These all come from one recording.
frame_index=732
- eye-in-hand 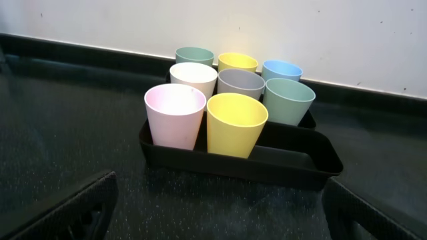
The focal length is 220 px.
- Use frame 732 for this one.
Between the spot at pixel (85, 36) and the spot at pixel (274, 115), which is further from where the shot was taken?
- I think the spot at pixel (85, 36).
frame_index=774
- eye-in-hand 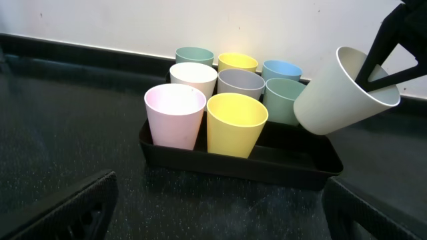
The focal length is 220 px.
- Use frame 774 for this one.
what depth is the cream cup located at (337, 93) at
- Roughly 21.1 centimeters from the viewpoint.
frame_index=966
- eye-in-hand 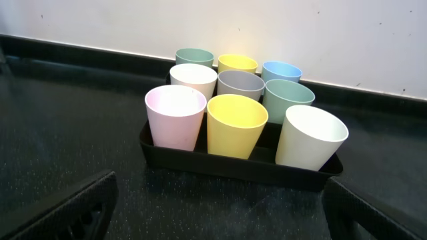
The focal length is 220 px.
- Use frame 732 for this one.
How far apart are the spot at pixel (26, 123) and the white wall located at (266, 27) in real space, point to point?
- Just about 45.1 centimeters.
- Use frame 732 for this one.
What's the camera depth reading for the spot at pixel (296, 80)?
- About 39.3 centimeters from the camera.
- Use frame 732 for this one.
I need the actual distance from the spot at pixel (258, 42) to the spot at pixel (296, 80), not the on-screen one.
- I get 11.7 centimeters.
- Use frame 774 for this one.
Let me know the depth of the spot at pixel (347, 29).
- Somewhere near 41.4 centimeters.
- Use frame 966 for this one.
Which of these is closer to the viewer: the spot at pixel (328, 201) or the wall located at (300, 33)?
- The spot at pixel (328, 201), I think.
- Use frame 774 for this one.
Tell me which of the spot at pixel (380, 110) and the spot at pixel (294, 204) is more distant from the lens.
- The spot at pixel (294, 204) is further.
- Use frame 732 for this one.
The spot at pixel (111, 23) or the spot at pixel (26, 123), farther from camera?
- The farther one is the spot at pixel (111, 23).
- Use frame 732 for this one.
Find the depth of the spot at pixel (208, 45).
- Around 46.1 centimeters.
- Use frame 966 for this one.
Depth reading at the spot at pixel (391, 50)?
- Depth: 42.7 centimeters.
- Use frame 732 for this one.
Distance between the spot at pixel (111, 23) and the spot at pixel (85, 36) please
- Somewhere around 7.6 centimeters.
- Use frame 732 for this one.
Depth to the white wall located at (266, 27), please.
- Its depth is about 42.8 centimeters.
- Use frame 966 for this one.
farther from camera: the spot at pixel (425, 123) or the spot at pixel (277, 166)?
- The spot at pixel (425, 123).
